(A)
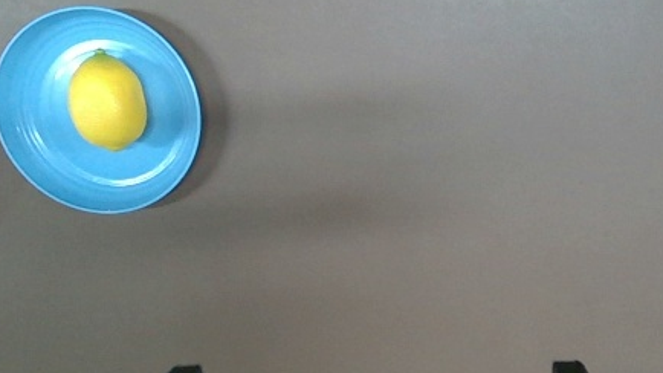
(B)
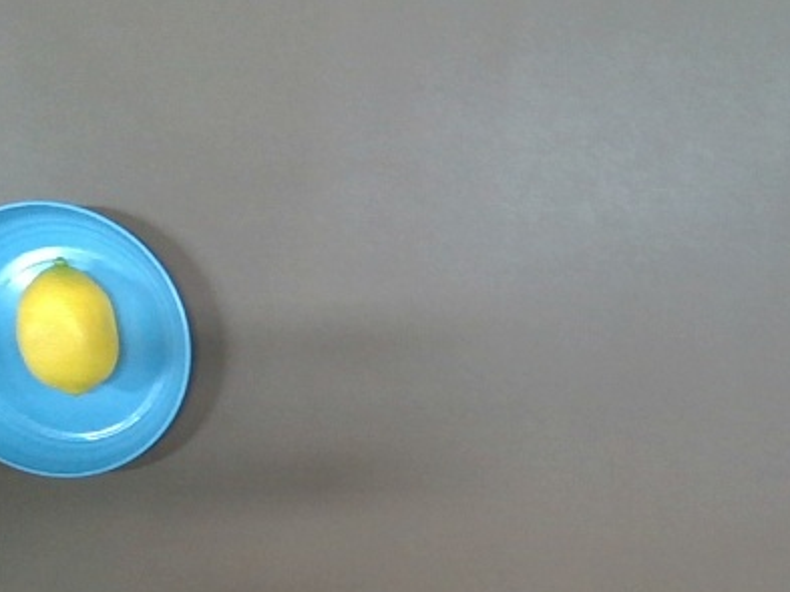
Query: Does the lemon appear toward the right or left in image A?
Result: left
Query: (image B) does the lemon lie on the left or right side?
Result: left
